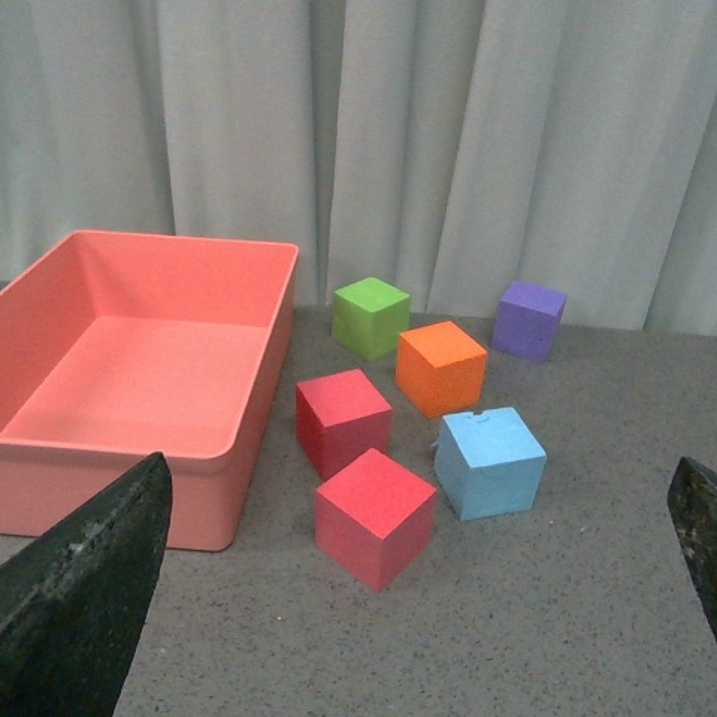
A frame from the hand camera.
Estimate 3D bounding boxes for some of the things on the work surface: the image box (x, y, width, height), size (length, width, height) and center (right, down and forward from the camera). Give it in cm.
1. pink cube: [315, 450, 121, 142]; [6.2, 6.0, 6.0]; [1.2, 11.7, 41.1] cm
2. light blue cube: [435, 408, 112, 112]; [6.6, 5.5, 6.0]; [9.9, 8.7, 46.6] cm

